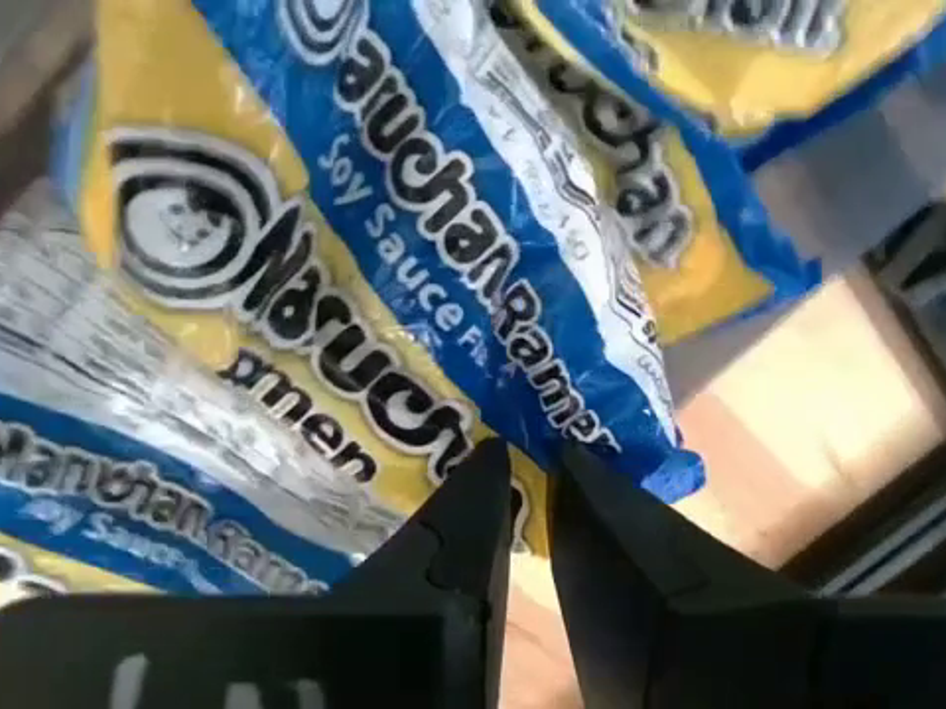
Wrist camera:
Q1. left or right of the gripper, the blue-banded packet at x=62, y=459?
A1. For the blue-banded packet at x=62, y=459, it's left.

